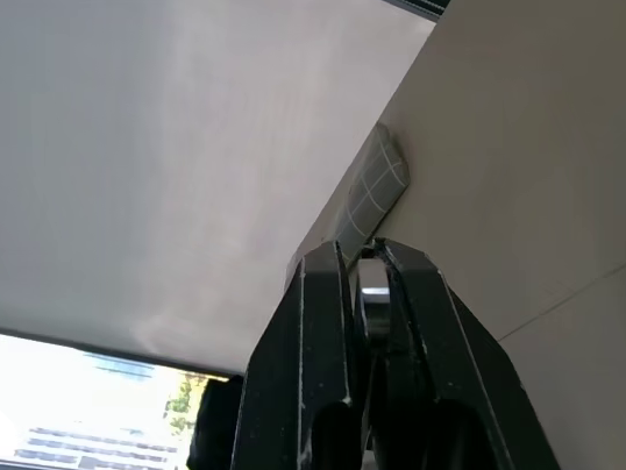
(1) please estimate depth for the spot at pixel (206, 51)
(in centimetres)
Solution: 77.9 cm
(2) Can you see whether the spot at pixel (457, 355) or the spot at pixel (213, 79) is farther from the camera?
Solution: The spot at pixel (213, 79)
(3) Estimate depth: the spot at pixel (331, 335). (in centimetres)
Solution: 6.4 cm
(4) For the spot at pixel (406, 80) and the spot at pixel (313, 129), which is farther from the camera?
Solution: The spot at pixel (313, 129)
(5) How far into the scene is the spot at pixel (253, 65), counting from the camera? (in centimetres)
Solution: 79.3 cm
